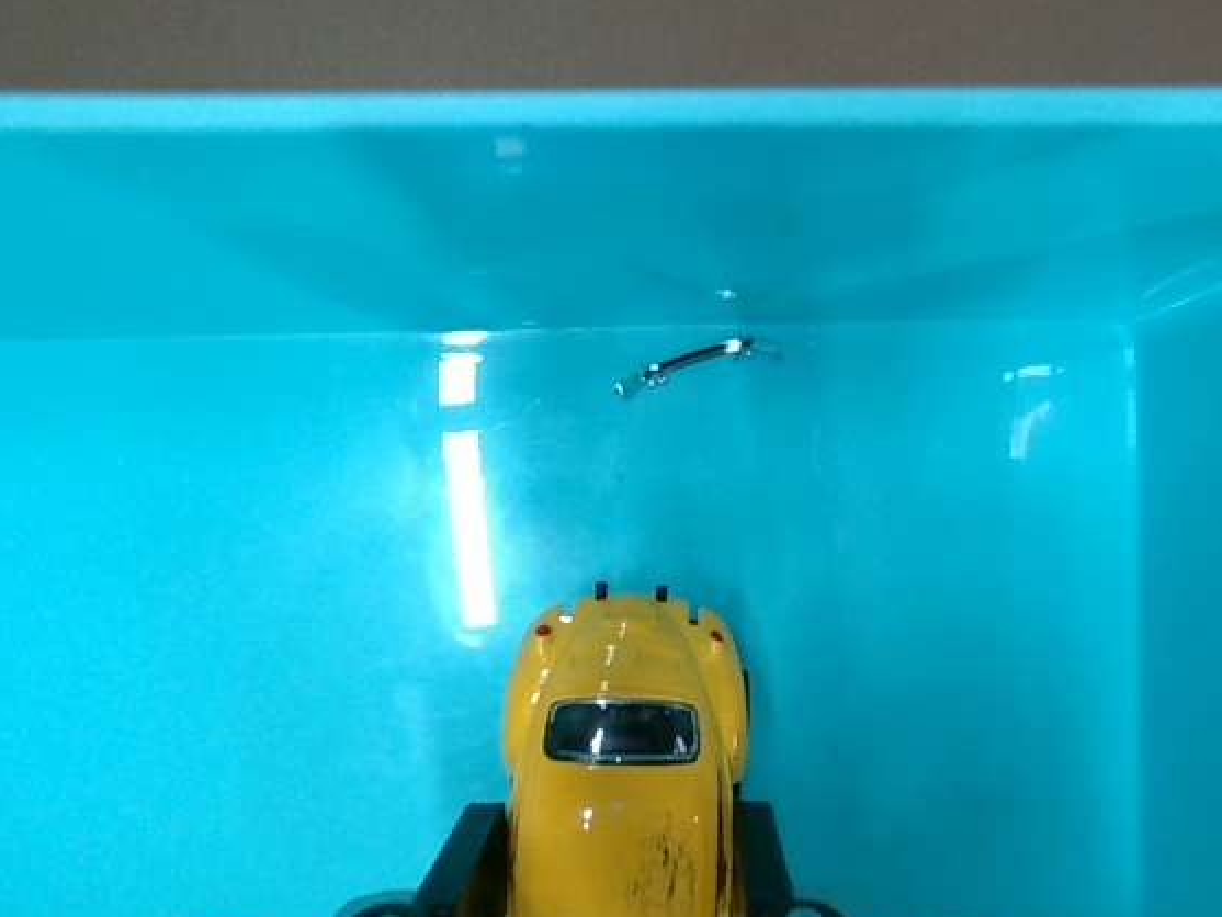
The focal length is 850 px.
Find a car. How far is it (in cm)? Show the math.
Position in the image: (626, 720)
Edges: (508, 812), (731, 817)
Size in pixels = √((731 - 508)² + (817 - 812)²) = 223 px
True size ≈ 3.9 cm
Depth = focal length · true size / size in pixels = 850 · 3.9 / 223 = 14.9 cm
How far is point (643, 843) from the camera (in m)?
0.141
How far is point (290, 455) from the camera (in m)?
0.200
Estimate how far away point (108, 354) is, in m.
0.197
